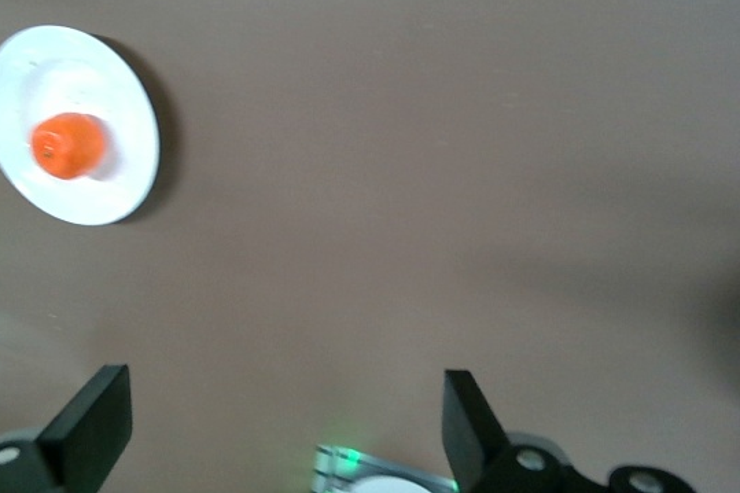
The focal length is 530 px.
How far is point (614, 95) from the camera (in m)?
0.471
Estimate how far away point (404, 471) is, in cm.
65.8
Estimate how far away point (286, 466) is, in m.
0.707
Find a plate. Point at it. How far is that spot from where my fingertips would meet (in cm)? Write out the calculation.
Where the fingertips would meet: pixel (291, 381), depth ≈ 16.4 cm
Plate: pixel (103, 190), depth ≈ 62.7 cm
Ahead = object depth - fingertip depth = 62.7 - 16.4 = 46.3 cm
Right of the fingertips ≈ -25.2 cm
Down from the fingertips ≈ -5.7 cm
Distance = sqrt(ahead^2 + right^2 + down^2) = sqrt(46.3^2 + (-25.2)^2 + (-5.7)^2) = 53.0 cm
